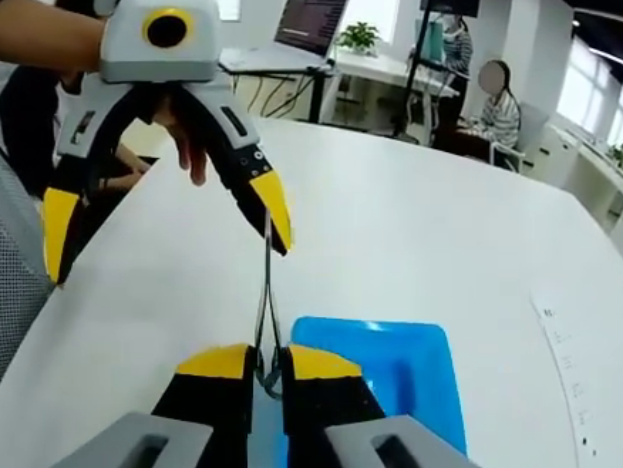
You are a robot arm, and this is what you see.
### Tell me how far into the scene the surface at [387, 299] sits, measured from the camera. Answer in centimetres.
30.6 cm

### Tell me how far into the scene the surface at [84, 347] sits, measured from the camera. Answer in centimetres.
18.8 cm

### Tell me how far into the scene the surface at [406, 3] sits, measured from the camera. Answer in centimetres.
299.9 cm

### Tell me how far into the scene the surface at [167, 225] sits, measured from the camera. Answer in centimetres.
32.4 cm

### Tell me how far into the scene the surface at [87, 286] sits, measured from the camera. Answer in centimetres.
23.3 cm

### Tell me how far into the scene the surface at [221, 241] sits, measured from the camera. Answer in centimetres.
32.4 cm

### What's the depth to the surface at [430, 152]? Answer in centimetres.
66.5 cm

